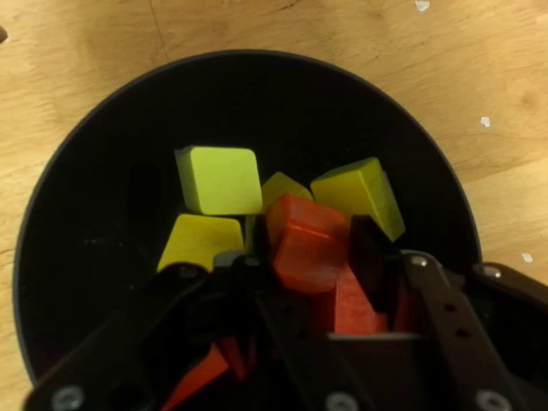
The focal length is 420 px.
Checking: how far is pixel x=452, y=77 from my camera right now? 23.8 cm
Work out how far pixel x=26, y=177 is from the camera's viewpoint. 20.4 cm
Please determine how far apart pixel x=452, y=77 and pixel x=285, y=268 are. 15.3 cm
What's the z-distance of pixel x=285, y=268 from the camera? 16.1 cm
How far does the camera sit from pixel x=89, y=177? 16.5 cm
